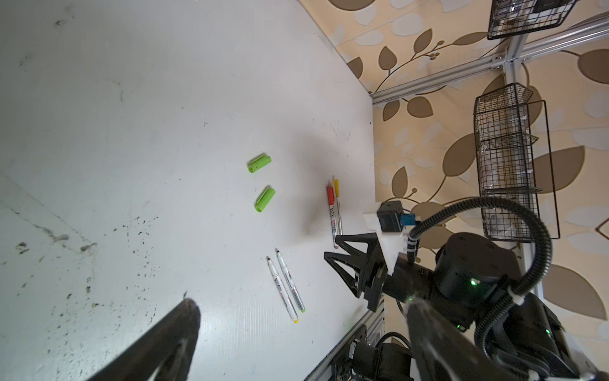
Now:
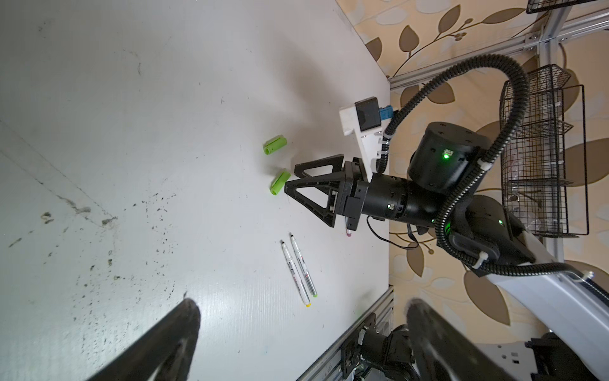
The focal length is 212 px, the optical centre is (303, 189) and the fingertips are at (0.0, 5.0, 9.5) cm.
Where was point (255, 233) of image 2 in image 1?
[240, 250]
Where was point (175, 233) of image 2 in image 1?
[157, 255]
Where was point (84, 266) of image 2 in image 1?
[60, 295]
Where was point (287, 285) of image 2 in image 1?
[274, 302]
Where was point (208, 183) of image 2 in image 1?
[191, 204]
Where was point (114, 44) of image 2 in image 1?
[97, 75]
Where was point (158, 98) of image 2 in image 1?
[140, 124]
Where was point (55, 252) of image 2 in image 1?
[30, 283]
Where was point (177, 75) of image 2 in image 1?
[160, 101]
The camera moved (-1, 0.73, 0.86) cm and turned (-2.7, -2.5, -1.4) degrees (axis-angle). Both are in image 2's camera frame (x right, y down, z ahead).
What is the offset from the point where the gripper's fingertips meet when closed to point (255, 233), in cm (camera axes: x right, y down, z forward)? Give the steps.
Same point in image 1: (240, 250)
Lens distortion: small
Without the rotation = (240, 250) rotated by (2.7, 2.5, 1.4) degrees = (249, 237)
Disparity in x = 249 - 255 = -6 px, too small to triangulate
Estimated depth ≈ 28.5 cm
Right of the camera ≈ -6.5 cm
Down from the camera ≈ 5.4 cm
Offset = (right, down, depth) - fingertips = (-6.5, 5.4, 28.5) - (0.0, 5.0, 9.5) = (-6.5, 0.4, 19.0) cm
Would closing now pinch that exact spot? no
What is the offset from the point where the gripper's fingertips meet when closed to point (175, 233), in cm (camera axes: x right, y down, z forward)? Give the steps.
Same point in image 1: (157, 255)
Lens distortion: small
Without the rotation = (157, 255) rotated by (2.7, 2.5, 1.4) degrees = (171, 239)
Disparity in y = 239 - 233 = 6 px, too small to triangulate
Estimated depth ≈ 20.9 cm
Right of the camera ≈ -12.6 cm
Down from the camera ≈ 4.0 cm
Offset = (right, down, depth) - fingertips = (-12.6, 4.0, 20.9) - (0.0, 5.0, 9.5) = (-12.6, -1.0, 11.4) cm
Would closing now pinch that exact spot? no
